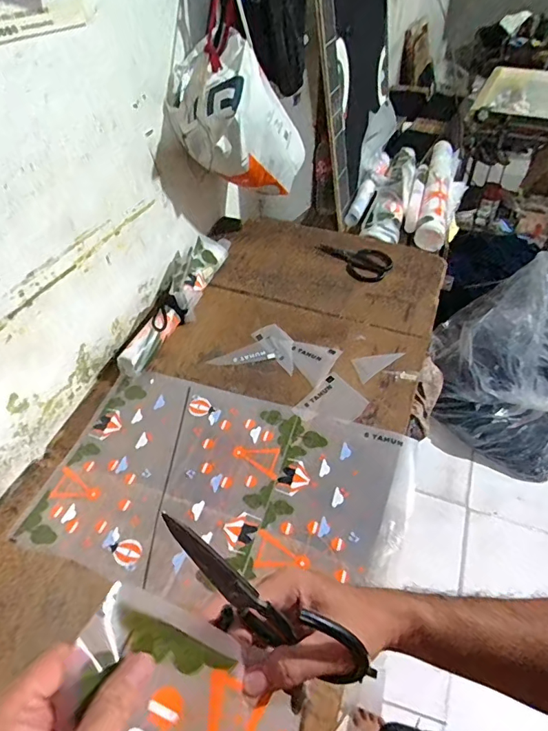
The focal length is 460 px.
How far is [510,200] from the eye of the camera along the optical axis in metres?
2.54

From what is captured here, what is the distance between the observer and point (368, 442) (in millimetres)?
822

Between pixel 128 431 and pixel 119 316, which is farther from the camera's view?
pixel 119 316

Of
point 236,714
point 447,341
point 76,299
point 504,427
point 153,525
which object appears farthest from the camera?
point 447,341

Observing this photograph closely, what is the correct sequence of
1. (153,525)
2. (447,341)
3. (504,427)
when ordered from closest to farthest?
(153,525), (504,427), (447,341)

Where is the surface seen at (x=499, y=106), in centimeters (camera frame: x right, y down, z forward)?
(109.2, -125.6, 223.6)

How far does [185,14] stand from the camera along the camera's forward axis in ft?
2.98

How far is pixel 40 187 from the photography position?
692 mm

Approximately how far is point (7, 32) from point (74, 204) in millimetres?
235

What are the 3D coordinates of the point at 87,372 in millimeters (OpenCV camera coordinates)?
(-367, 13, 908)

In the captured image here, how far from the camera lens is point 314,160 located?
134.0 centimetres

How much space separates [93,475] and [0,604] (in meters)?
0.22

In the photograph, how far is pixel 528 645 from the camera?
343 mm

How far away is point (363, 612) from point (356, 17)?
1666mm

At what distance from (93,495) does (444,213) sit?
3.716ft

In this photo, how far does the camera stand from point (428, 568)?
147.7cm

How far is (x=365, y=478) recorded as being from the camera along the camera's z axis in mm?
782

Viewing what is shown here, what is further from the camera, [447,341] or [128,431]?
[447,341]

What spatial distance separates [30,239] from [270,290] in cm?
51.8

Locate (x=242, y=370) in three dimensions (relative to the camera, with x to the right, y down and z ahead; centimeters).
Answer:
(-6.4, 1.0, 93.8)

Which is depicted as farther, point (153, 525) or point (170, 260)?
point (170, 260)

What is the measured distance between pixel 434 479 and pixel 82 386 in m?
1.26

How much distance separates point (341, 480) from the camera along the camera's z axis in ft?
2.56
